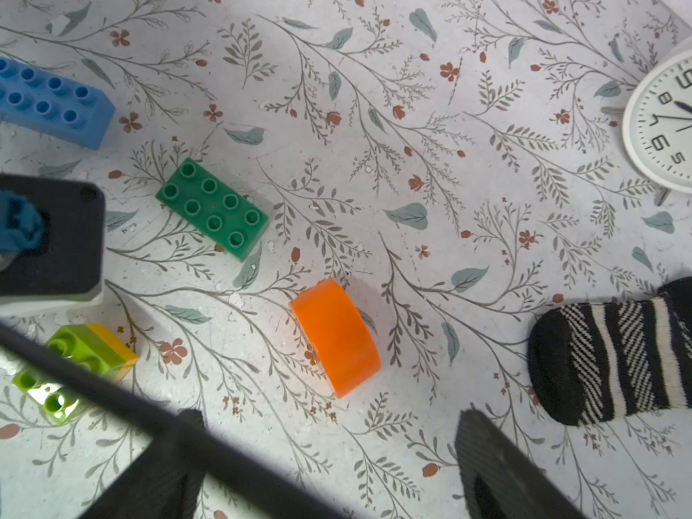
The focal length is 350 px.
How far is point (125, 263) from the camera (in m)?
0.221
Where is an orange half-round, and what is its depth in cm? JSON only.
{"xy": [335, 343], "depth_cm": 19.5}
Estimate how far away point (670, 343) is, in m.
0.265
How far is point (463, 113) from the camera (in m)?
0.286
